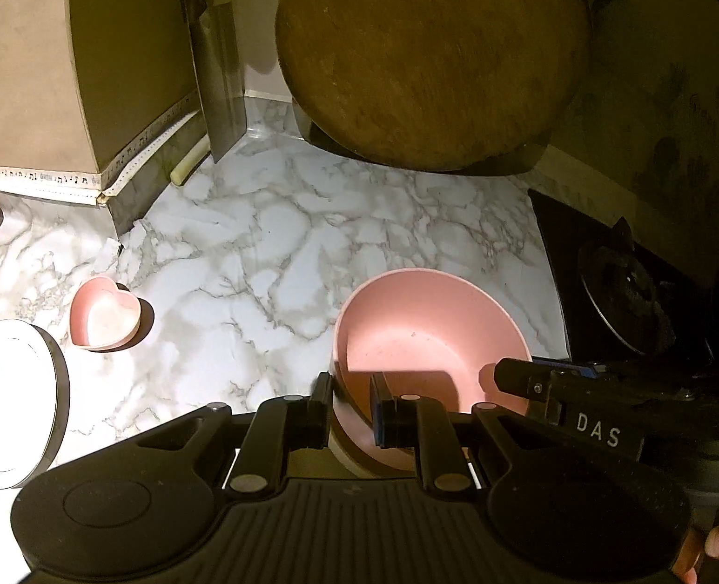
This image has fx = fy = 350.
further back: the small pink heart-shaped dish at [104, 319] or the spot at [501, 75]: the spot at [501, 75]
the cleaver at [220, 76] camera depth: 33.9 centimeters
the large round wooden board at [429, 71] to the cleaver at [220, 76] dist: 24.8 centimeters
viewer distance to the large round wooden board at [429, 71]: 33.9 centimeters
